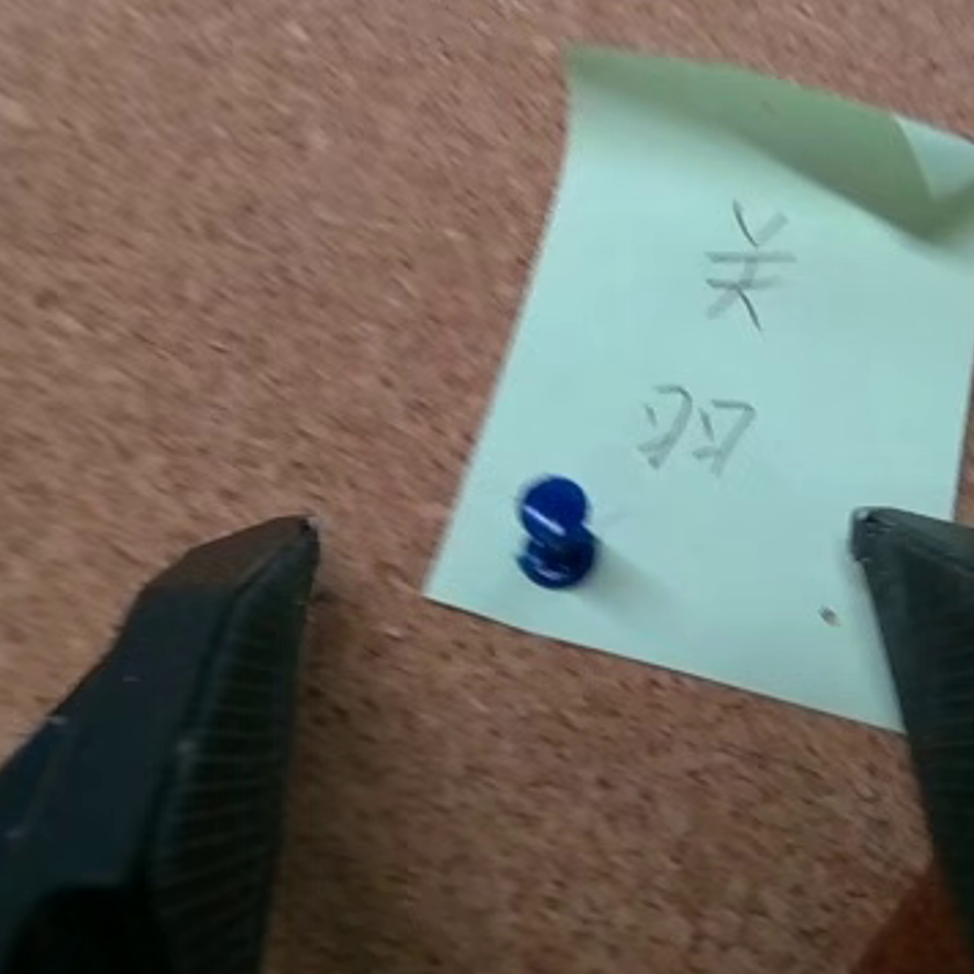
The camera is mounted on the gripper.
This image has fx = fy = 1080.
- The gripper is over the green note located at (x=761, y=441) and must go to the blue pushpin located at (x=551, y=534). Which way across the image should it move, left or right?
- Left
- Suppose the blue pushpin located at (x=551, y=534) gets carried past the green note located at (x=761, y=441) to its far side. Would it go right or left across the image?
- Right
